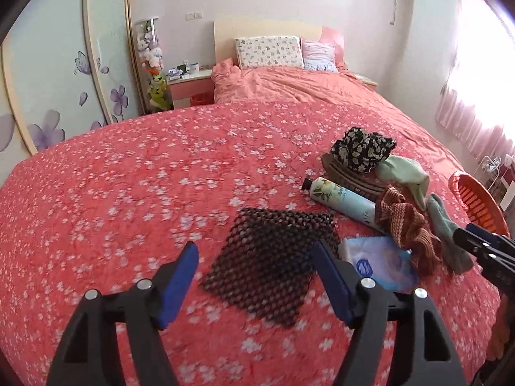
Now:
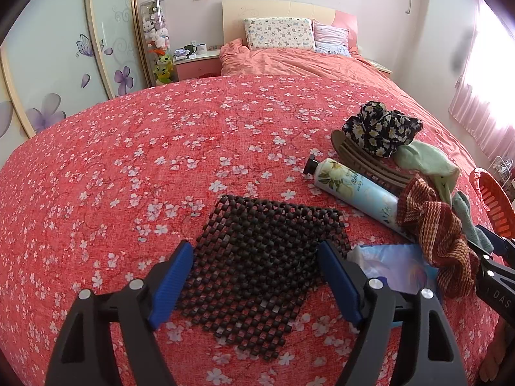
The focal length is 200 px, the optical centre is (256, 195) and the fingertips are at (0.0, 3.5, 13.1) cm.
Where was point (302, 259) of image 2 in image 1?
[306, 252]
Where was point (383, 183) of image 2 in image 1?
[364, 193]
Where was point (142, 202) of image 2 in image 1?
[175, 215]
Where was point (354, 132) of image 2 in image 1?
[340, 154]
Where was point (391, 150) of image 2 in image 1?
[370, 166]
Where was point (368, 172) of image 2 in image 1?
[351, 185]
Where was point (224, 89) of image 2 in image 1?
[228, 116]
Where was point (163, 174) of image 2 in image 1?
[189, 193]
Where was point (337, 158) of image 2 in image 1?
[326, 175]
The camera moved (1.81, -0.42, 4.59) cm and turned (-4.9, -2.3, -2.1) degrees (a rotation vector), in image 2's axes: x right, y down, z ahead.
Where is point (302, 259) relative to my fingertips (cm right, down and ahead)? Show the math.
In image 1: (306, 252)
Lens distortion: small
Without the rotation = (306, 252) rotated by (4.9, 2.3, 2.1) degrees = (312, 236)
Parallax in y = 236 − 259 = -23 px
Pixels from centre = 236 − 195 = 41 px
Depth = (focal length × move down − pixels from centre × move ahead) ÷ parallax = (200 × (-0.42) − 41 × 4.59) ÷ (-23) = (-84 − 188.19) ÷ (-23) = -272.19 ÷ (-23) = 11.8 cm
Right of the camera ≈ 2.9 cm
Down from the camera ≈ 4.0 cm
Offset = (right, down, depth) − fingertips = (2.9, 4.0, 11.8) − (0.0, 3.5, 13.1) = (2.9, 0.5, -1.3) cm
Would the fingertips close on that exact spot? maybe
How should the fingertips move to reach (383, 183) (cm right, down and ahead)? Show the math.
In image 1: (364, 193)
Lens distortion: too large to triangulate
Estimated depth ≈ 15.0 cm
Right of the camera ≈ 11.2 cm
Down from the camera ≈ -1.1 cm
Offset = (right, down, depth) − fingertips = (11.2, -1.1, 15.0) − (0.0, 3.5, 13.1) = (11.2, -4.6, 1.9) cm
Would the fingertips close on that exact spot? no
